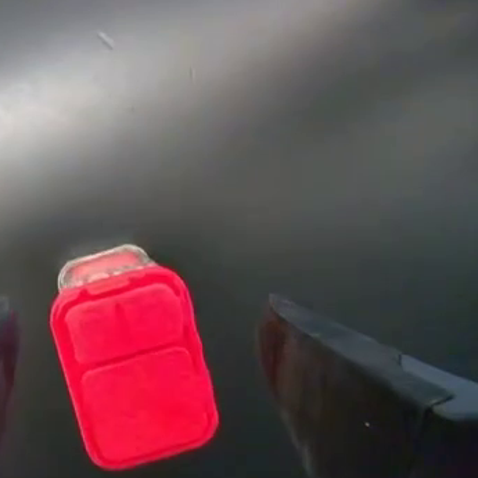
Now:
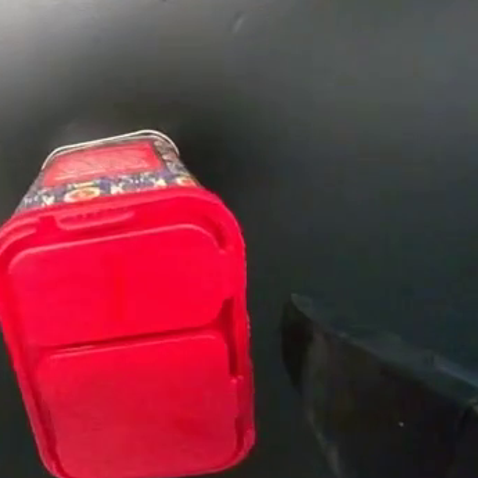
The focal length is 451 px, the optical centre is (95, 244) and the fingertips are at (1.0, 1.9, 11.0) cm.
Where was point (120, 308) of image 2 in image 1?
[127, 336]
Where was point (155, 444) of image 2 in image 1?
[156, 427]
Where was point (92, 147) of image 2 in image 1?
[93, 258]
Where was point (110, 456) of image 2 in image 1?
[127, 440]
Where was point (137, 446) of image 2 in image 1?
[145, 430]
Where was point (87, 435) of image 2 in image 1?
[113, 425]
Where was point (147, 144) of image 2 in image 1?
[128, 252]
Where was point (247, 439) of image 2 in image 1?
[213, 420]
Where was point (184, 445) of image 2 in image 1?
[174, 426]
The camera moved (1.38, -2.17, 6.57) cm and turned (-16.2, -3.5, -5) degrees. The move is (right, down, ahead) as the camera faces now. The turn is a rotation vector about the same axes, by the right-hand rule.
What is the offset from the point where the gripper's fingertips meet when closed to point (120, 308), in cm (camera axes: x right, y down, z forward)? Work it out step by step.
Match in image 1: (127, 336)
Lens distortion: small
With the camera's turn undone = (127, 336) rotated by (16.2, 3.5, 5) degrees = (152, 211)
Shift in y = 211 − 308 = -97 px
Pixels from centre = 211 − 244 = -33 px
Depth = (focal length × move down − pixels from centre × move ahead) / shift = (451 × (-2.17) − (-33) × 6.57) / (-97) = (-978.67 − (-216.81)) / (-97) = -761.86 / (-97) = 7.9 cm
Right of the camera = (x − centre x) × depth / focal length = (120 − 95) × 7.9 / 451 = 0.4 cm
Down from the camera = (y − centre y) × depth / focal length = (308 − 244) × 7.9 / 451 = 1.1 cm
Offset = (right, down, depth) − fingertips = (0.4, 1.1, 7.9) − (1.0, 1.9, 11.0) = (-0.6, -0.8, -3.1) cm
Between the fingers? maybe
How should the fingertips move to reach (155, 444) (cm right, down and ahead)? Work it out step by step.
Match in image 1: (156, 427)
Lens distortion: small
With the camera's turn undone = (156, 427) rotated by (16.2, 3.5, 5) degrees = (169, 297)
Shift in y = 297 − 444 = -147 px
Pixels from centre = 297 − 244 = 53 px
Depth = (focal length × move down − pixels from centre × move ahead) / shift = (451 × (-2.17) − 53 × 6.57) / (-147) = (-978.67 − 348.21) / (-147) = -1326.88 / (-147) = 9.0 cm
Right of the camera = (x − centre x) × depth / focal length = (155 − 95) × 9.0 / 451 = 1.2 cm
Down from the camera = (y − centre y) × depth / focal length = (444 − 244) × 9.0 / 451 = 4.0 cm
Offset = (right, down, depth) − fingertips = (1.2, 4.0, 9.0) − (1.0, 1.9, 11.0) = (0.2, 2.1, -2.0) cm
Between the fingers? maybe
